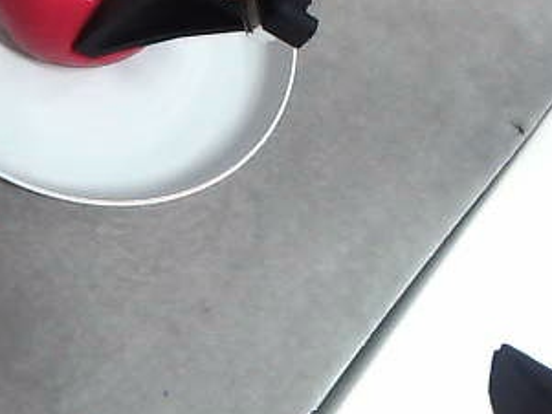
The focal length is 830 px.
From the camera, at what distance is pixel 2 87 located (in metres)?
0.330

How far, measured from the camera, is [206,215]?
357 mm

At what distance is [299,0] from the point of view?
0.293m

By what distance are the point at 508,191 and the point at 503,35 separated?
0.096 m

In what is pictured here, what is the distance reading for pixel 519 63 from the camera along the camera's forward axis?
18.50 inches

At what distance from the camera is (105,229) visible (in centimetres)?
33.5

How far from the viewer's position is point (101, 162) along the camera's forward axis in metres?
0.339

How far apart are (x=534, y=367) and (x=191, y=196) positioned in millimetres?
253

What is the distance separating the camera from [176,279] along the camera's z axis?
34.2 centimetres

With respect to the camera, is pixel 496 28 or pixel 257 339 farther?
pixel 496 28

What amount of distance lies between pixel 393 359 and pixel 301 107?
0.405 ft

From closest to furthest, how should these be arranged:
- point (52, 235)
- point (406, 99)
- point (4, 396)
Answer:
point (4, 396) < point (52, 235) < point (406, 99)

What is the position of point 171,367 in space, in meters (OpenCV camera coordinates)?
(-0.041, 0.063, 0.328)

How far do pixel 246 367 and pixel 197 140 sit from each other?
99 mm

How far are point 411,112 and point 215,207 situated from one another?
0.124m

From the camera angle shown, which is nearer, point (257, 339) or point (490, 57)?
point (257, 339)

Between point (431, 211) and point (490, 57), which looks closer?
point (431, 211)

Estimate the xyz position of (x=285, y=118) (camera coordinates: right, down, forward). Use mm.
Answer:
(4, -42, 391)

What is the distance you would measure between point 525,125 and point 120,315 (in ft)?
0.813

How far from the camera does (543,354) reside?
1.339 feet

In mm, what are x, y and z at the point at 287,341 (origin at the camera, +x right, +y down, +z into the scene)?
(4, 57, 354)

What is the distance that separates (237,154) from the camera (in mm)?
360

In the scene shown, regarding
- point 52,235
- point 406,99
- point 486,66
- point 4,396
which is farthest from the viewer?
point 486,66
